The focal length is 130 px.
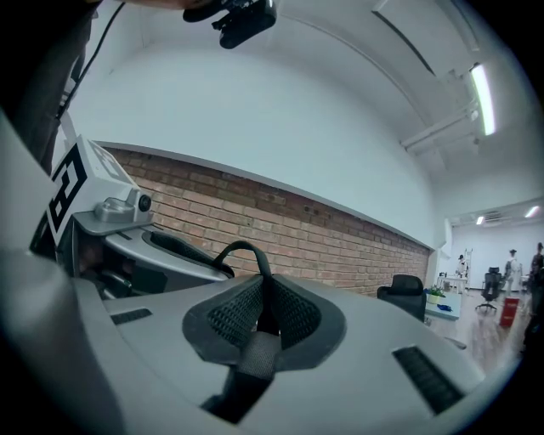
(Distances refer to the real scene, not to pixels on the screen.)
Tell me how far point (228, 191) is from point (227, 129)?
35.1 centimetres

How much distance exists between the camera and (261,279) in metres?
0.10

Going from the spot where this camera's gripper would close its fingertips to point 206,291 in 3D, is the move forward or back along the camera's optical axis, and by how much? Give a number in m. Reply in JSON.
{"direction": "back", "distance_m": 0.040}

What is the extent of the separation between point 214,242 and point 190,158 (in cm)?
46.6

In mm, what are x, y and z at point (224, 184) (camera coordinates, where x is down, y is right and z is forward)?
(-158, -255, 717)

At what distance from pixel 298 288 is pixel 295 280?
0.01 metres

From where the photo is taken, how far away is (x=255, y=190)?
2.483 feet

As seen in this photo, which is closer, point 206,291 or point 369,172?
point 206,291

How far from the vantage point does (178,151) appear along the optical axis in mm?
546

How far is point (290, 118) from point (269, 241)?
80.3 cm

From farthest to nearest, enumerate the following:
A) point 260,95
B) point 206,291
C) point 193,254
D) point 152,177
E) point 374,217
point 374,217
point 260,95
point 152,177
point 193,254
point 206,291

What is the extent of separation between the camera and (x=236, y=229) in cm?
70.1

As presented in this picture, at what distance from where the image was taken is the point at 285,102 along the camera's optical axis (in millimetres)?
752

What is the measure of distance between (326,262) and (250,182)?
2.418 feet

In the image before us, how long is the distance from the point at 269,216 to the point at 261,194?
14.0 centimetres

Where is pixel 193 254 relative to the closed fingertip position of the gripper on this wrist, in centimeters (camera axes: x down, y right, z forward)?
(-0.7, -7.4, 1.7)

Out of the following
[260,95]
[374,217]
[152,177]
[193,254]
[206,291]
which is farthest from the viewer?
[374,217]

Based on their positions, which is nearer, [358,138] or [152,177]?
[152,177]

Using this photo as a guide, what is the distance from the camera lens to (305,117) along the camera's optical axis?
0.77 metres

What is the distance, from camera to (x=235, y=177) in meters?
0.74

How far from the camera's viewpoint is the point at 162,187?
2.051 feet

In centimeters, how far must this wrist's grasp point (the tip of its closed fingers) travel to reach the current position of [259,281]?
1.0

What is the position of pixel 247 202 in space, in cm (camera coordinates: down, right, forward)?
(-5.5, -12.2, 73.6)

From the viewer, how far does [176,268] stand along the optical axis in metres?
0.07

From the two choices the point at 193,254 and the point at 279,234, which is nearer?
the point at 193,254

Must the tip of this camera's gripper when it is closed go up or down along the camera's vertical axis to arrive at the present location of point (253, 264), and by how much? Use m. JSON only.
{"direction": "down", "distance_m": 0.246}

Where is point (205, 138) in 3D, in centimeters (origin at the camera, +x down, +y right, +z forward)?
(-39.3, -33.7, 58.9)
